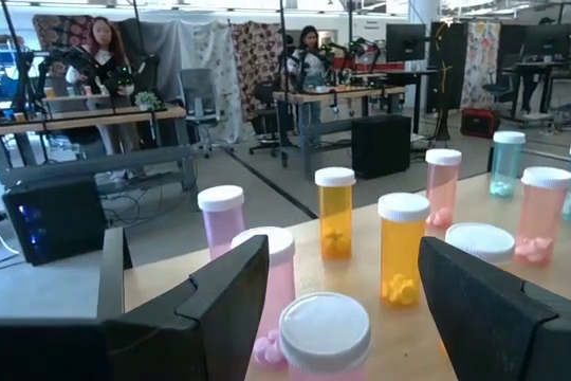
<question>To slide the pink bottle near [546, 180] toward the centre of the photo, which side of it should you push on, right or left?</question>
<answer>right</answer>
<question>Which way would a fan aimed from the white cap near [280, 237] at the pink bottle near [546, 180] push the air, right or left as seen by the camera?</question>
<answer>right</answer>
